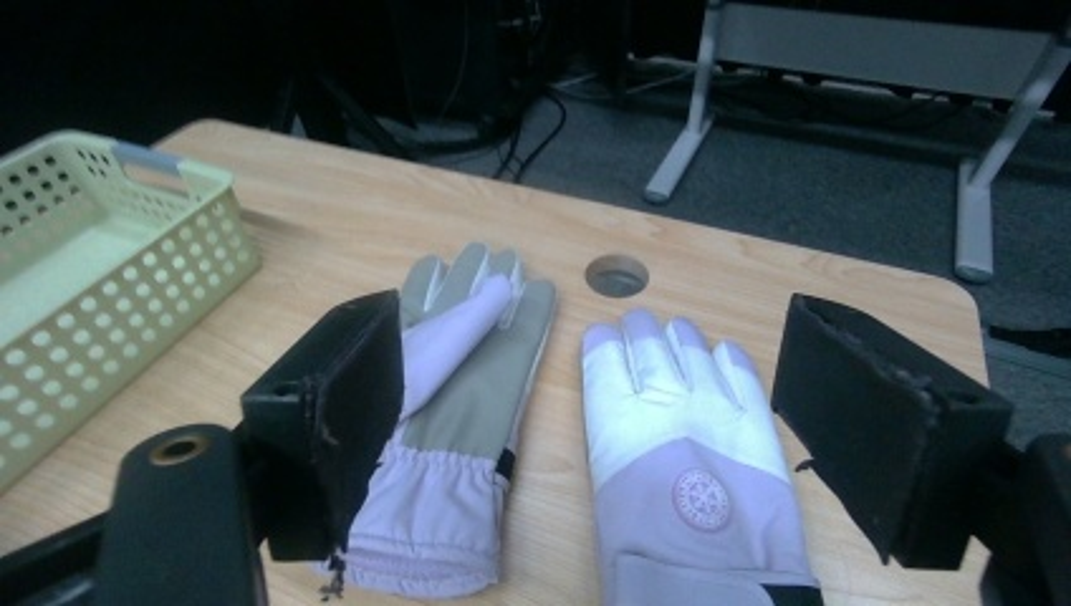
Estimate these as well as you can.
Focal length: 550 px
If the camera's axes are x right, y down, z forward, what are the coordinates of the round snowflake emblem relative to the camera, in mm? (81, 95, 265)
